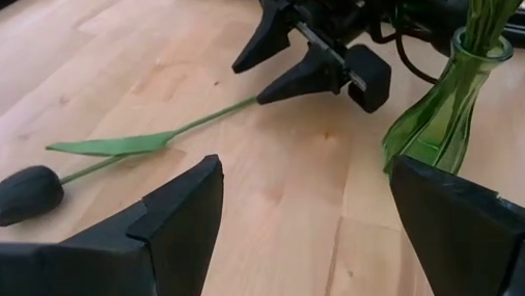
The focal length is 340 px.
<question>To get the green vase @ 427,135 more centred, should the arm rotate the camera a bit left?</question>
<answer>no</answer>
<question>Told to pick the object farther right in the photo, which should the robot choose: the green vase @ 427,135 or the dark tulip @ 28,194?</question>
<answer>the green vase</answer>
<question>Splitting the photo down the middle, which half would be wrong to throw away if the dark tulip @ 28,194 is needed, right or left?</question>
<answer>left</answer>
